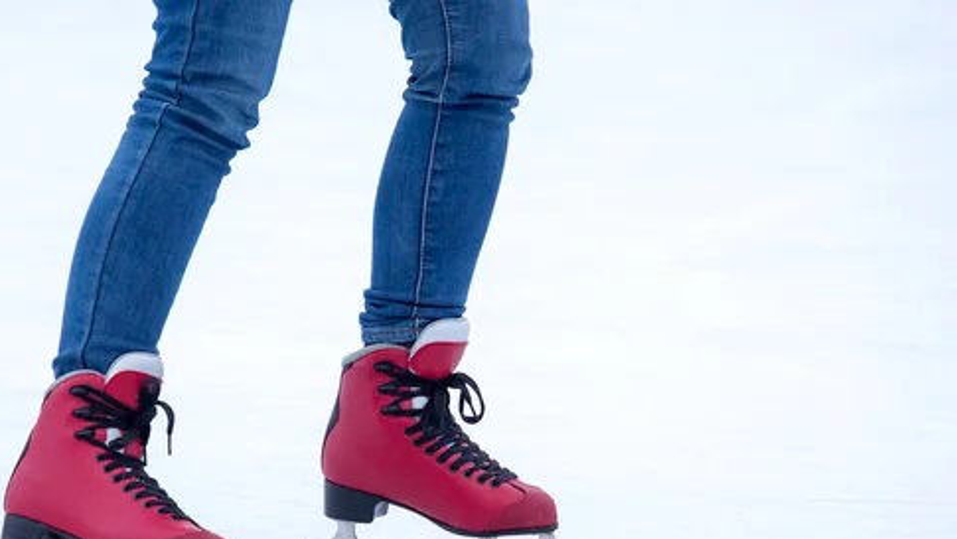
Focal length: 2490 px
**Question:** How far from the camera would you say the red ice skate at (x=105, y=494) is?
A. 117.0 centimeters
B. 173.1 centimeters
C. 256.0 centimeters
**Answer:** C.

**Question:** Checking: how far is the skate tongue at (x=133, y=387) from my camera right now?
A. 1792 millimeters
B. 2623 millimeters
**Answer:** B.

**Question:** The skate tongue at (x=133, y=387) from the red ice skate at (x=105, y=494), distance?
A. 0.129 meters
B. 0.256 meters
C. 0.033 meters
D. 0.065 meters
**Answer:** A.

